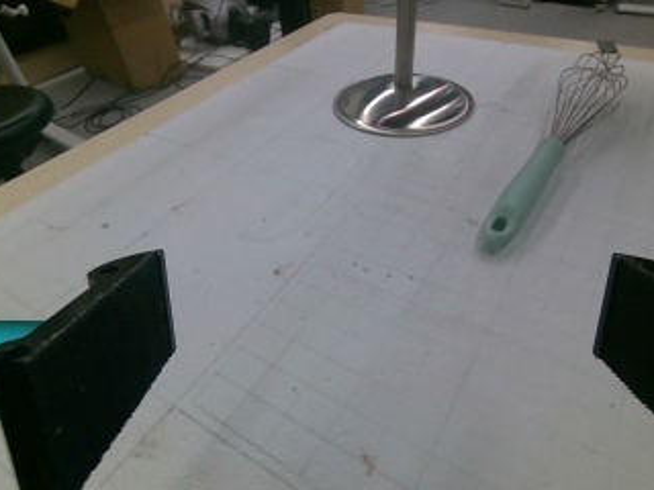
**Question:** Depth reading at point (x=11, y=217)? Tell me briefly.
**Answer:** Its depth is about 37.3 centimeters.

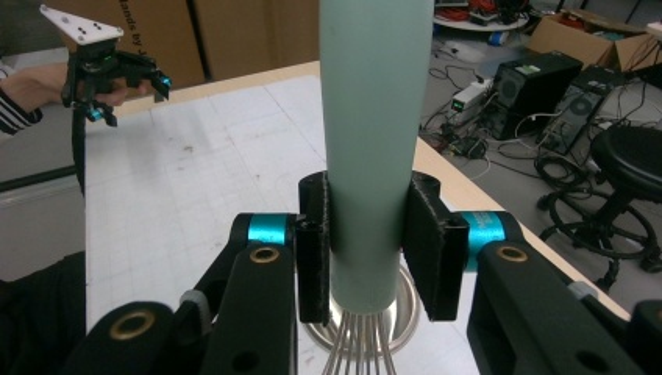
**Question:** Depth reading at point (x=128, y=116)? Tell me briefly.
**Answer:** Its depth is about 69.7 centimeters.

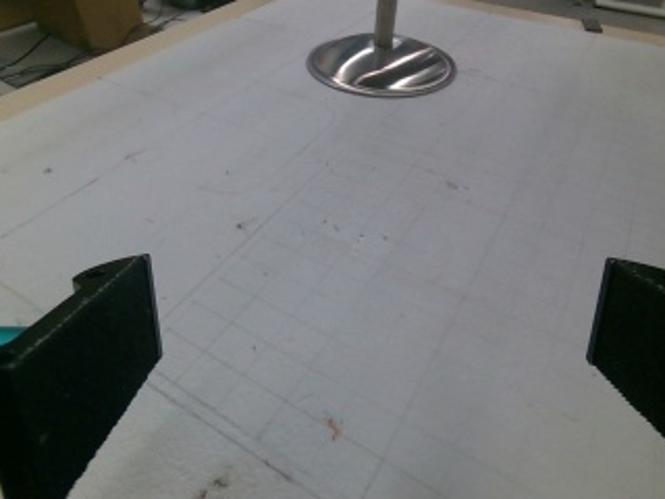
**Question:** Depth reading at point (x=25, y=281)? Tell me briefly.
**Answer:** Its depth is about 24.2 centimeters.

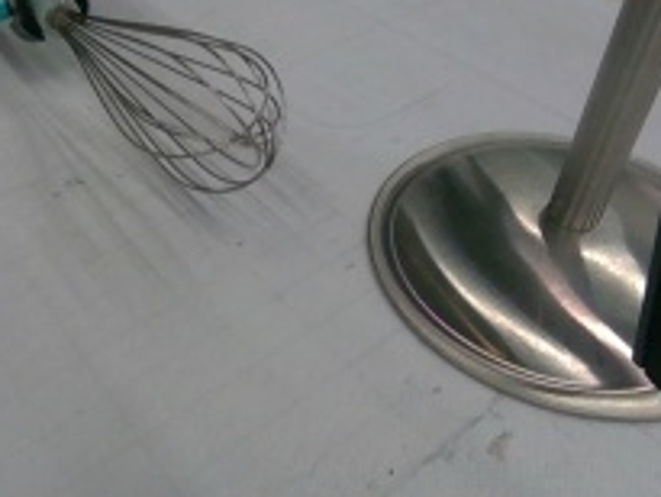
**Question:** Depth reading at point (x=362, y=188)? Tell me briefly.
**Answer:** Its depth is about 30.6 centimeters.

